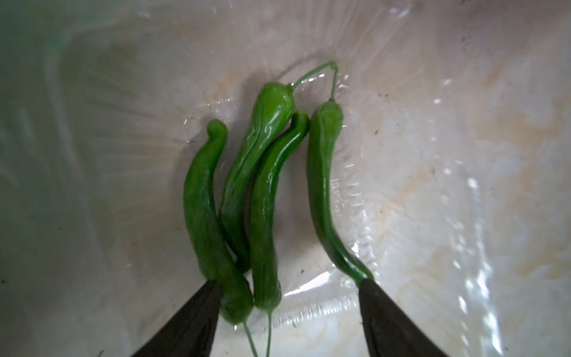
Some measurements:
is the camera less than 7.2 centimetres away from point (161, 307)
No.
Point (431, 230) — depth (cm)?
14 centimetres.
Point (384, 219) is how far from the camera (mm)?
135 millimetres.
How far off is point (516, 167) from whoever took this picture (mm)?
143 millimetres.
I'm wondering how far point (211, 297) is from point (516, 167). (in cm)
21 centimetres.
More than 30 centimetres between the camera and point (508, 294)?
No.
